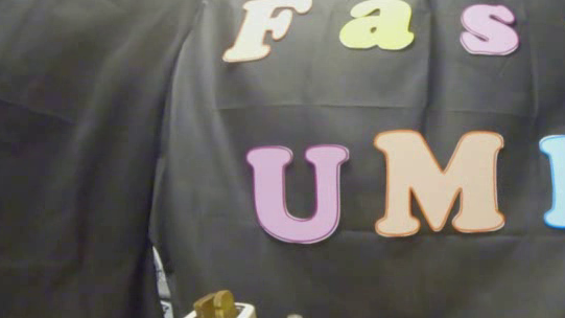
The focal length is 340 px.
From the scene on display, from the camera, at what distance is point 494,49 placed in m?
0.894

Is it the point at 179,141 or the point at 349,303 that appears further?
the point at 179,141

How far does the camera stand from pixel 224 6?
1346 millimetres

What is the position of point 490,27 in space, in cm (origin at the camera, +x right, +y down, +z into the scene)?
(63.0, -53.7, 91.9)

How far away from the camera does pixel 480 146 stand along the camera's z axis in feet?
2.720

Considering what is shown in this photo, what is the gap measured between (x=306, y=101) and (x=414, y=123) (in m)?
0.345

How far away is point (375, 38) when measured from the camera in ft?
3.459

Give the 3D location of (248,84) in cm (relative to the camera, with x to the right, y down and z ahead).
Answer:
(-13.6, -29.0, 117.2)

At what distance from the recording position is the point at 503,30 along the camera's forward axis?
2.950 feet

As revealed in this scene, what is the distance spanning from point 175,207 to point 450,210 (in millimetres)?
909

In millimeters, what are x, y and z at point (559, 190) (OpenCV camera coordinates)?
(737, 86, 700)

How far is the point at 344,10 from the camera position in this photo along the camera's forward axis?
1.133 metres

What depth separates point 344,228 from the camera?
0.926 metres

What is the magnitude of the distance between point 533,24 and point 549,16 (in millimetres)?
102

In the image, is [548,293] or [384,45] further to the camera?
[384,45]

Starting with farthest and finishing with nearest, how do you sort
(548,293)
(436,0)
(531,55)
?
(436,0) → (531,55) → (548,293)

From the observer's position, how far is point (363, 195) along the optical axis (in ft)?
3.041

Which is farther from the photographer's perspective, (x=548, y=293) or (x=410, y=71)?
(x=410, y=71)

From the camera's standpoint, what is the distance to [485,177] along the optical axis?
0.802 metres

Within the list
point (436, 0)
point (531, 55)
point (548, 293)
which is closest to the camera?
point (548, 293)

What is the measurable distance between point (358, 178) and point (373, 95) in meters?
0.290

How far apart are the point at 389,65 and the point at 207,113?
0.642 metres

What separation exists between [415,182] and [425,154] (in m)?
0.097
